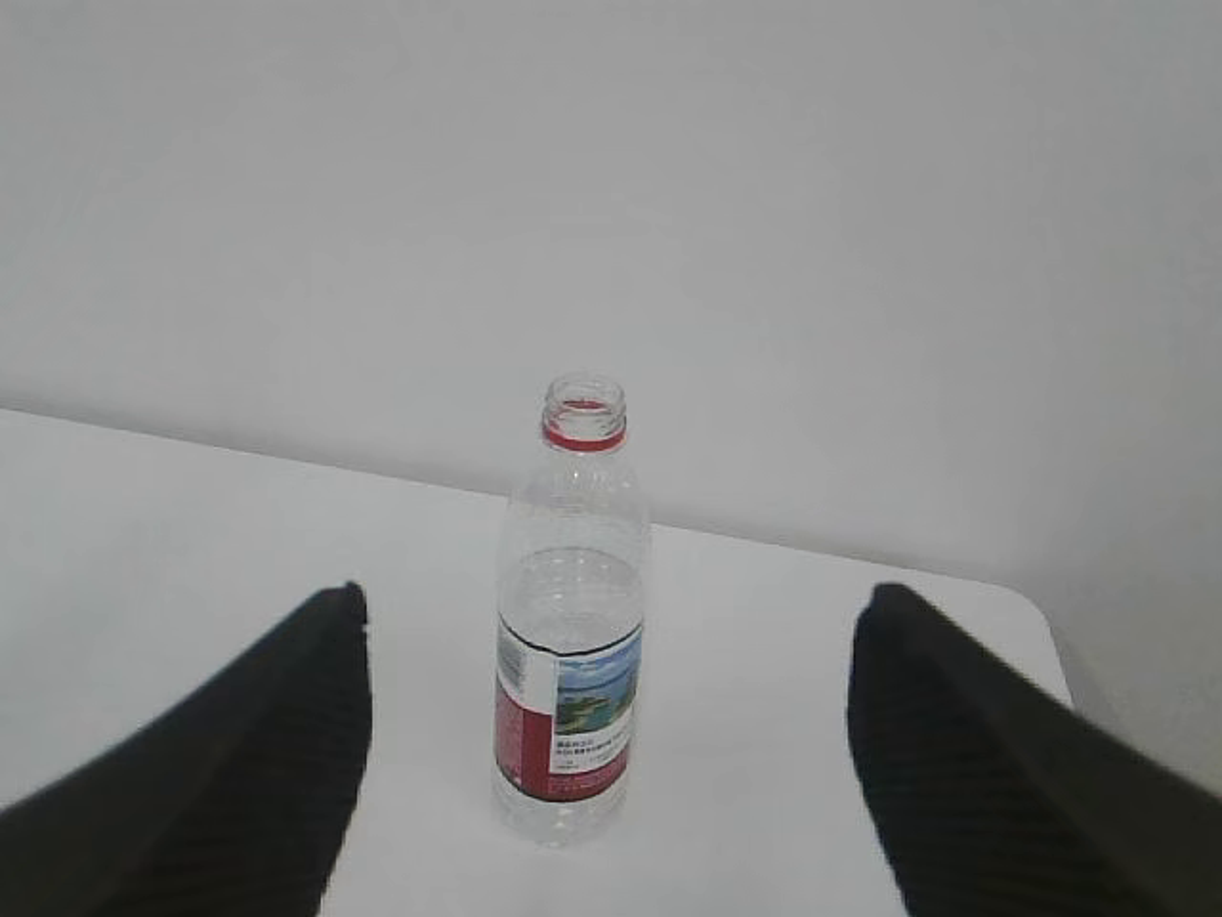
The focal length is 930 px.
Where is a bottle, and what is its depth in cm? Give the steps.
Position in the image: (575, 535)
Endpoints: (498, 603), (641, 616)
Size in pixels = sqrt((641 - 498)**2 + (616 - 603)**2) = 144 px
True size ~ 5.6 cm
Depth = focal length * true size / size in pixels = 930 * 5.6 / 144 = 36.2 cm
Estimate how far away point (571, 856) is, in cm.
42.3
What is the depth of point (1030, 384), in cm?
55.4
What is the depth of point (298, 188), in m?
0.588
